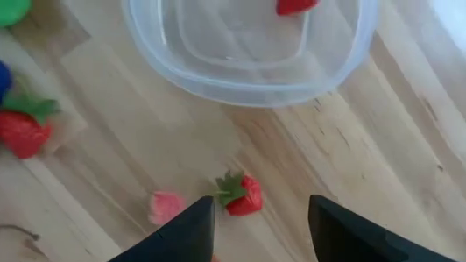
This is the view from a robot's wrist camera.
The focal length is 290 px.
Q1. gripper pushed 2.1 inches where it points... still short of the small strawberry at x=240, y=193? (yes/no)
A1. Yes.

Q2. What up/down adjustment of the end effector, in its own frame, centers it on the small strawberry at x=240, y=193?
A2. 1.6 inches down.

